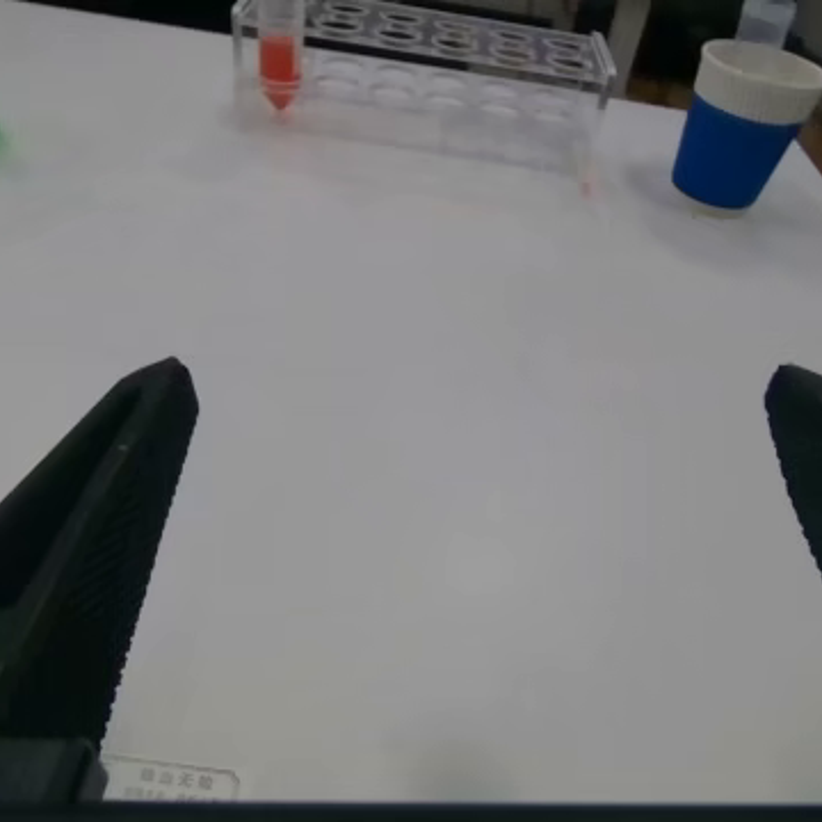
Q1. Tell me if the blue paper cup @ [759, 87] is wider than 1.3 inches.
A1. yes

